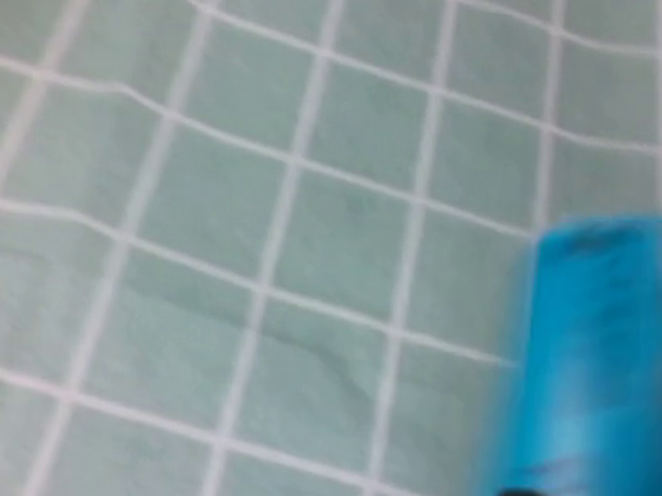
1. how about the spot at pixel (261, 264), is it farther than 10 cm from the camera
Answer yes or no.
yes
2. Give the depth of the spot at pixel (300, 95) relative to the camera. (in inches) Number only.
12.1
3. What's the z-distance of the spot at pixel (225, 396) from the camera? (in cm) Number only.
24.8
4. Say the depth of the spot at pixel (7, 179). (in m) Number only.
0.269
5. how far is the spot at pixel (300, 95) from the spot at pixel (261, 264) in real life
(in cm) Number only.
6.4
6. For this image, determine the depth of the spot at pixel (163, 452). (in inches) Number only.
9.3
